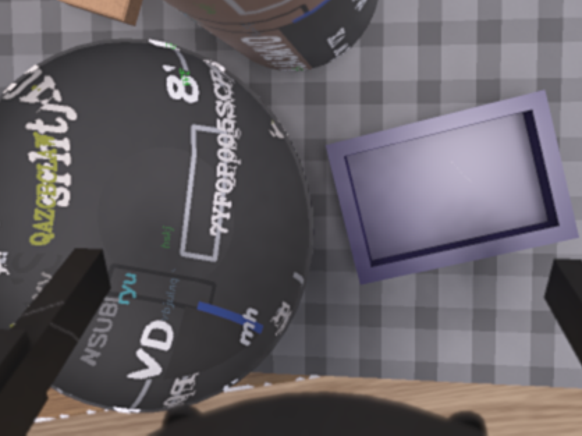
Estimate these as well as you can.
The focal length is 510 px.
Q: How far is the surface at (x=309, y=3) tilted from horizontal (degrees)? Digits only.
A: 90
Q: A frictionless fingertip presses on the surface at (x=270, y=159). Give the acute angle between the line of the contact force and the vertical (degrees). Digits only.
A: 36
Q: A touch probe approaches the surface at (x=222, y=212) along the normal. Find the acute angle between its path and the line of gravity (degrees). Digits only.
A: 0
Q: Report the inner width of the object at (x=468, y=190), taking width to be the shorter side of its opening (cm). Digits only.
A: 4.1
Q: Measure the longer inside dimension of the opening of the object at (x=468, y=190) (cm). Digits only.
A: 6.6
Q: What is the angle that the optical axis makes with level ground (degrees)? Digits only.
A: 77
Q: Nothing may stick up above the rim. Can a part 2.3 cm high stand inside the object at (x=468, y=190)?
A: No
